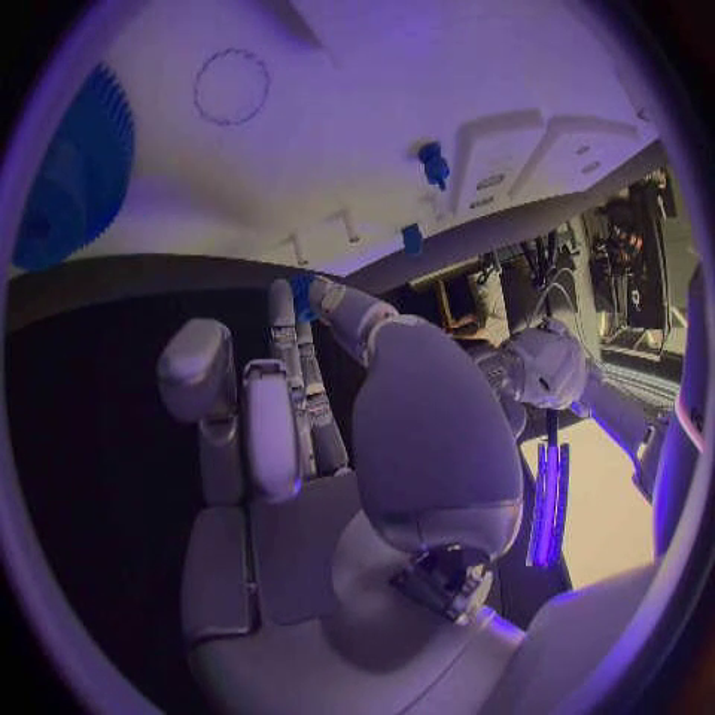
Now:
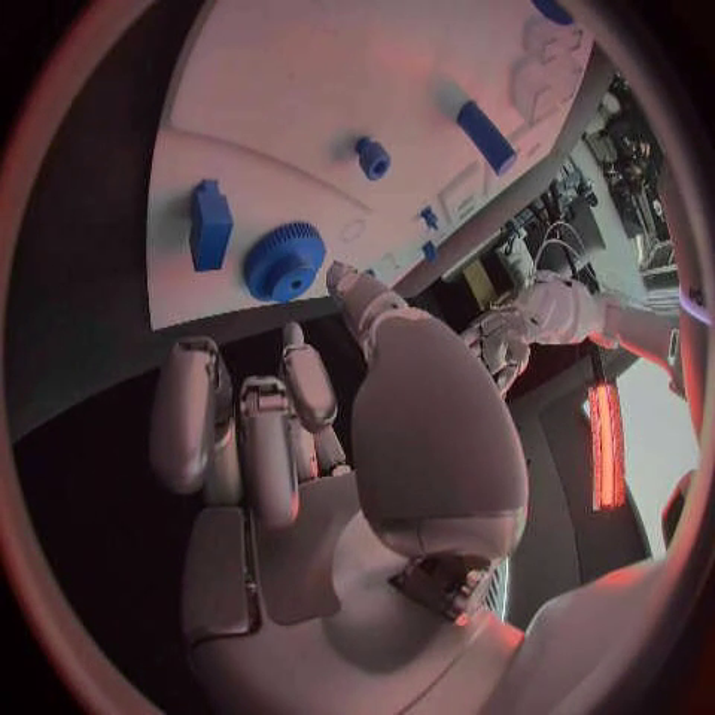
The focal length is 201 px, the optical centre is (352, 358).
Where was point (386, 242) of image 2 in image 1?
[344, 182]
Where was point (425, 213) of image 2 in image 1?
[430, 157]
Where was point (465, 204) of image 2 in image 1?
[488, 188]
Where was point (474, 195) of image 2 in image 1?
[504, 181]
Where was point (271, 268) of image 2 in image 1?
out of view
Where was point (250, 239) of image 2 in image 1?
out of view
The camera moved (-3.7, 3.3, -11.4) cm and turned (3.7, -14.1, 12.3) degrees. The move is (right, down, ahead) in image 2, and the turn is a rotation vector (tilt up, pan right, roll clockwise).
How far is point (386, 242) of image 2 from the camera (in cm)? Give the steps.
Match in image 1: (344, 182)
Lens distortion: too large to triangulate
Depth ≈ 22.3 cm
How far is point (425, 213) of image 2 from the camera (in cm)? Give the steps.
Match in image 1: (430, 157)
Lens distortion: too large to triangulate
Depth ≈ 20.0 cm
